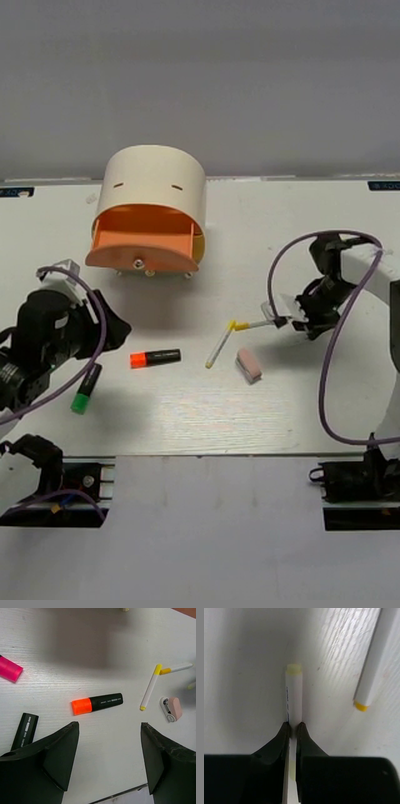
Query: Is the orange-red highlighter at pixel (97, 703) on the gripper's right or left side?
Result: Left.
Query: How far from the camera would you say the pink highlighter at pixel (4, 666) is? Roughly is fine. Spell it out.
Result: Two hundred thirty-seven millimetres.
Query: how far in front of the tool tip is the orange-red highlighter at pixel (97, 703), along the approach
Roughly is fine. Spell it out.
Result: One hundred nineteen millimetres.
Query: The pink highlighter at pixel (4, 666) right of the gripper?
Result: No.
